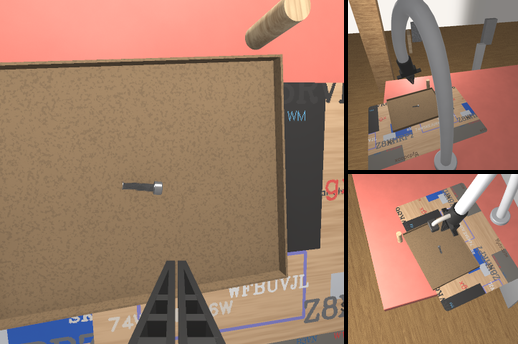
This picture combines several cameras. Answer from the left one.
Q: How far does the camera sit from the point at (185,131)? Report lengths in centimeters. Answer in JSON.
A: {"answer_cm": 25.6}
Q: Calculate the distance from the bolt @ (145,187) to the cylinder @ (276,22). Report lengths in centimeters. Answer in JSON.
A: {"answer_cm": 17.3}
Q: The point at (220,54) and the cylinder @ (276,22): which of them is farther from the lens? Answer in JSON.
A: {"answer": "point at (220,54)"}
